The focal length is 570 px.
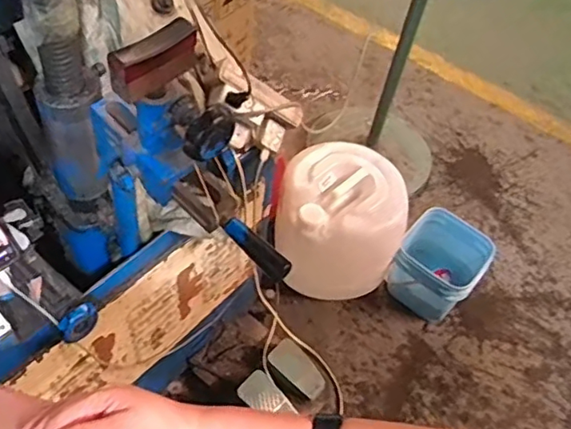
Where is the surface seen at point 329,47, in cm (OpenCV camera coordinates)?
(17.6, -67.2, 230.7)

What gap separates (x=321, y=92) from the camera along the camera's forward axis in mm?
2104

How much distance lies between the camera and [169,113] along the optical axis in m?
0.555

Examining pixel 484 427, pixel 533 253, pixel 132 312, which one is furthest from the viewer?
pixel 533 253

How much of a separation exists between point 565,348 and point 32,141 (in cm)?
141.3

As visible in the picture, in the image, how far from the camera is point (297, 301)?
1.515 metres

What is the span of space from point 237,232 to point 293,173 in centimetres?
82.8

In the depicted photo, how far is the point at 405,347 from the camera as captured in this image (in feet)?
4.875

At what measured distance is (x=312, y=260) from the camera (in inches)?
55.60

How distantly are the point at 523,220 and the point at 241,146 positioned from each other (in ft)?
4.012

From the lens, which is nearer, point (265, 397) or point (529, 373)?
point (265, 397)

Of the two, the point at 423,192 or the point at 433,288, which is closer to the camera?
the point at 433,288

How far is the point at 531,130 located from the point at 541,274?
66.0cm

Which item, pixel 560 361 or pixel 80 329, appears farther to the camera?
pixel 560 361

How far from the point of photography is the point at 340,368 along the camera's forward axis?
143.8cm

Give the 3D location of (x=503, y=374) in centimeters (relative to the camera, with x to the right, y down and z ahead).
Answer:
(56.3, 41.4, 148.0)

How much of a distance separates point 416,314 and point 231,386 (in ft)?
1.854

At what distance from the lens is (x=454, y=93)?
2.174 meters

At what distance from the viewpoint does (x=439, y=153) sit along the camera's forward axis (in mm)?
1972

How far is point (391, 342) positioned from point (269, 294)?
34.2 cm

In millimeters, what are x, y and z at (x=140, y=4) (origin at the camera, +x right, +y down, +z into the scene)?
(-228, -329, 899)

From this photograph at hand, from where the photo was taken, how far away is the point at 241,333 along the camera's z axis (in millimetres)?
1402

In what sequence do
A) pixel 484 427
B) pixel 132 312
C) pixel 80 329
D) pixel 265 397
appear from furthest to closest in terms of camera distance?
pixel 484 427
pixel 265 397
pixel 132 312
pixel 80 329
